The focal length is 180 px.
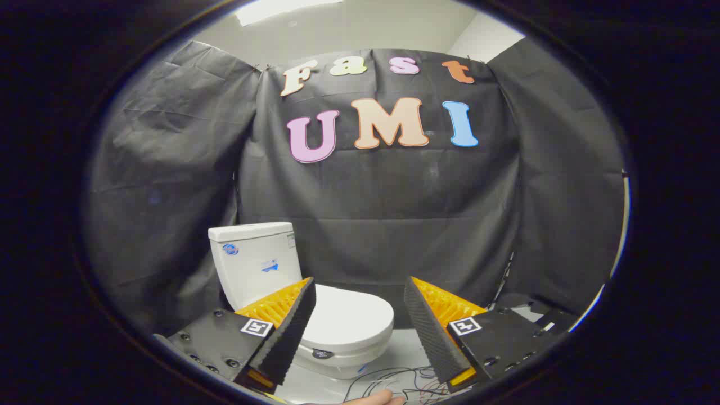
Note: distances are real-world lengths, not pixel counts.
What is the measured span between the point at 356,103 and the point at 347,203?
1.906 feet

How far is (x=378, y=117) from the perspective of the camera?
764mm

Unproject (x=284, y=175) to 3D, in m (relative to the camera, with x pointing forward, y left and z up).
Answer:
(0.894, 0.423, 0.210)

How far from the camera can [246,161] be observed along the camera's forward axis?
2.886ft

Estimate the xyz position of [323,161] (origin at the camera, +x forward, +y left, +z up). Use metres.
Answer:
(0.858, 0.202, 0.273)

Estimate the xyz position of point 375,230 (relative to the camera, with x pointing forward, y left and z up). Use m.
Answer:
(0.849, -0.048, -0.109)

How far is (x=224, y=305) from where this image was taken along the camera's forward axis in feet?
1.691

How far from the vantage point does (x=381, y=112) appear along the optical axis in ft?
2.489

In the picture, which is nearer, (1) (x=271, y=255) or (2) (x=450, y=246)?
(1) (x=271, y=255)

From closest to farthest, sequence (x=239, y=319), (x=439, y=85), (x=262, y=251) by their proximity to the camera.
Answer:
(x=239, y=319) → (x=262, y=251) → (x=439, y=85)

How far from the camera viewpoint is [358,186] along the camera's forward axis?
2.789 ft

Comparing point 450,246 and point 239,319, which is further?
point 450,246

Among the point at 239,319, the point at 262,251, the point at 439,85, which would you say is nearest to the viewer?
the point at 239,319

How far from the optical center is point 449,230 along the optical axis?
0.811m

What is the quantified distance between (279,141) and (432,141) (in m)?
0.806

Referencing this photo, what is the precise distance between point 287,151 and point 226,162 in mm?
362

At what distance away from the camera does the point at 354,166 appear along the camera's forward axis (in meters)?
0.838

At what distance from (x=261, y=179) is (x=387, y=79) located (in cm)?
94.6

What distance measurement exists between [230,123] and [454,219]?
1.334 metres

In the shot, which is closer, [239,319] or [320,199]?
[239,319]

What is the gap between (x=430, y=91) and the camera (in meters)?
0.724

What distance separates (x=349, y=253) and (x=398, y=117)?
2.551 feet

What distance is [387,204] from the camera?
2.753 feet
